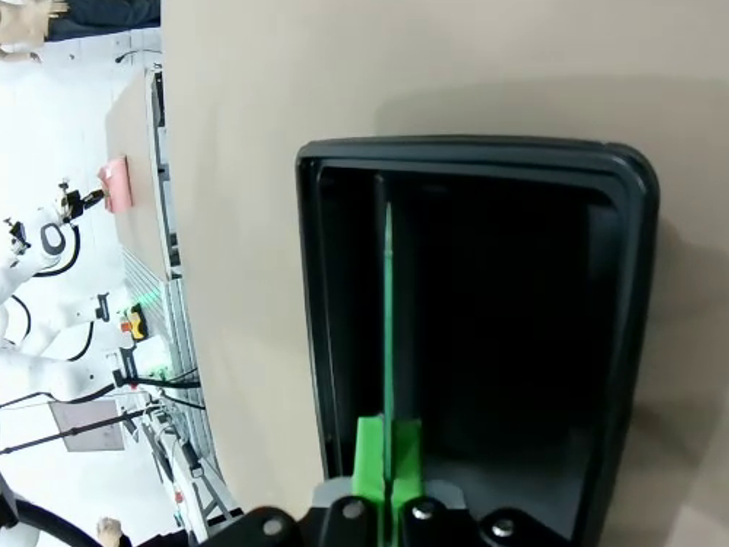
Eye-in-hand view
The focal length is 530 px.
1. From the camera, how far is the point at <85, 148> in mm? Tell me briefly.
The depth is 2649 mm.
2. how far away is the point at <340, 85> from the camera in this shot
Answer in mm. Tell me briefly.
The depth is 216 mm.
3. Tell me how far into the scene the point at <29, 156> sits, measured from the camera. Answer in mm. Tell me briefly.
That's 2441 mm.
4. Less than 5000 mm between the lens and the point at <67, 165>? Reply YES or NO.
YES
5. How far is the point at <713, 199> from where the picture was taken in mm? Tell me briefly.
Approximately 99 mm.
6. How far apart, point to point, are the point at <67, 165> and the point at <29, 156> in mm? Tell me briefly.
About 238 mm apart.
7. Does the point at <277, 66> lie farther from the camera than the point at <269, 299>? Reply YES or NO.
NO
